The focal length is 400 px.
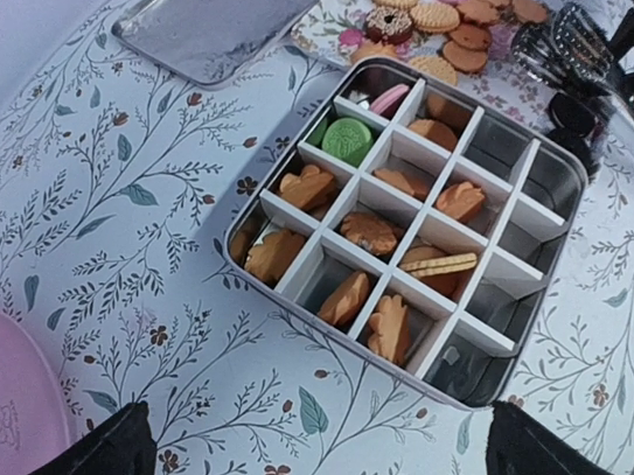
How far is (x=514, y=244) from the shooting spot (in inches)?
10.37

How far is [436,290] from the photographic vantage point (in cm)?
22.8

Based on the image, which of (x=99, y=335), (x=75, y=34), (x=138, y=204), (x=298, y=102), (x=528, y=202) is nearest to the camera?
(x=528, y=202)

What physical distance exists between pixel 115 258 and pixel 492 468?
0.286m

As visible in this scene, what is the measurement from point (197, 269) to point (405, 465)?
0.645 ft

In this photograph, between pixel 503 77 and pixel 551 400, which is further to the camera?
pixel 503 77

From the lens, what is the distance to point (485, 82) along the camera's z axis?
1.024 ft

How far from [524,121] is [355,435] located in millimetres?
280

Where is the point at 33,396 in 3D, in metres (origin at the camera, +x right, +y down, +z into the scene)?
(-0.224, 0.127, 0.244)

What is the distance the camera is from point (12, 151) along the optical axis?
327 millimetres

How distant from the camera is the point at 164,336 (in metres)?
0.262

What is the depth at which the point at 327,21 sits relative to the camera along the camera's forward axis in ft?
1.134

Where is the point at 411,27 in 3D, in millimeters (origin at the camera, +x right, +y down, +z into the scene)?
(86, -190, 319)

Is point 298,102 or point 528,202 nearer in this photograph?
point 528,202

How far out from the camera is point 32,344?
236 mm

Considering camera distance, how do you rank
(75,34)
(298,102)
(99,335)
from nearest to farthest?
1. (99,335)
2. (298,102)
3. (75,34)

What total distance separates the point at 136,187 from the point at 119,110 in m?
0.091

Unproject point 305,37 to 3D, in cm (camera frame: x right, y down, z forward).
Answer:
(-1.1, -18.4, 33.7)

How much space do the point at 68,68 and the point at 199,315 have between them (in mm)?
325

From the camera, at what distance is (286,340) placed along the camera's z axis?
258 mm

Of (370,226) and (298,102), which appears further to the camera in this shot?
(298,102)

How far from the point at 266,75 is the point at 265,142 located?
73 millimetres

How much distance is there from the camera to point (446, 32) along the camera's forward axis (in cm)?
32.7
